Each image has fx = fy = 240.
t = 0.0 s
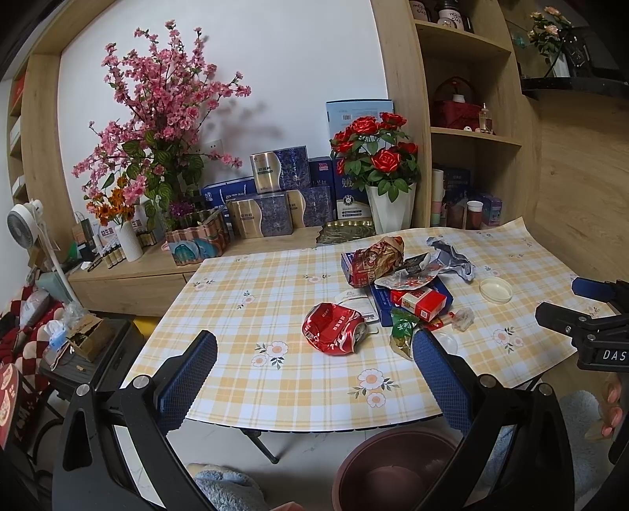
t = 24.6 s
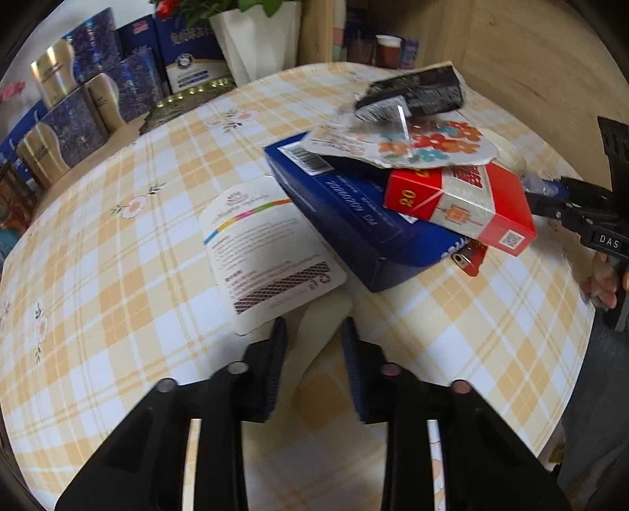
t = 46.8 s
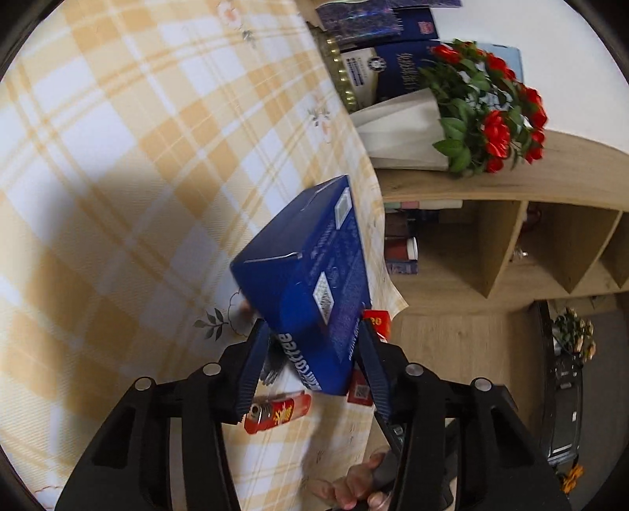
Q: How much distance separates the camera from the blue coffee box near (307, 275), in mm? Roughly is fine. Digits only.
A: 124
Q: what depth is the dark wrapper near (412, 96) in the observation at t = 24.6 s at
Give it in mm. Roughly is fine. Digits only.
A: 96
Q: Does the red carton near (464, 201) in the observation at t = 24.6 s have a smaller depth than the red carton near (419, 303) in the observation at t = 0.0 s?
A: yep
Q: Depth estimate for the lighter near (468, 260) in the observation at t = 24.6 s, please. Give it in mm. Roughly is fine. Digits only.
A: 145
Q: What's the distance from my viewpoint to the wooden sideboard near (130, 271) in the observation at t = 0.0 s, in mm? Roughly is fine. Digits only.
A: 890
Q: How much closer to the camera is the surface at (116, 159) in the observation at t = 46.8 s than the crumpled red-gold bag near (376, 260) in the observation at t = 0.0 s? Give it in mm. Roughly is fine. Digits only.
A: 391
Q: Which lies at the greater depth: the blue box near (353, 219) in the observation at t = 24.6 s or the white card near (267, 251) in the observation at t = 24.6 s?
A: white card
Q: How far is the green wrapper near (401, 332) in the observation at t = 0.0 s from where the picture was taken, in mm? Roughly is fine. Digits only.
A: 376
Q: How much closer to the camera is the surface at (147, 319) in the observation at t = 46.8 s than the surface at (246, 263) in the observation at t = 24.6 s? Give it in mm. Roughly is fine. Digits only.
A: 65
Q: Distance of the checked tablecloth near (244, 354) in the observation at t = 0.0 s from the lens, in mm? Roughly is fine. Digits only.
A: 407
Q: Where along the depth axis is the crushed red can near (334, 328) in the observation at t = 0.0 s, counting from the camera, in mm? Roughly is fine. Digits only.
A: 399
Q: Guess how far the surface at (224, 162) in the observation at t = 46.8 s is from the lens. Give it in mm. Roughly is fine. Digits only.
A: 123
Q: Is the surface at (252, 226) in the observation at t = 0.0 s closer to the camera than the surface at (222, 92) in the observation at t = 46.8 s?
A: nope
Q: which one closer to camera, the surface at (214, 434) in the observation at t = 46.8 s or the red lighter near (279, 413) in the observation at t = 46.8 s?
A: surface at (214, 434) in the observation at t = 46.8 s
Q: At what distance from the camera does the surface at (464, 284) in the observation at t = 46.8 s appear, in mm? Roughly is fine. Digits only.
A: 703
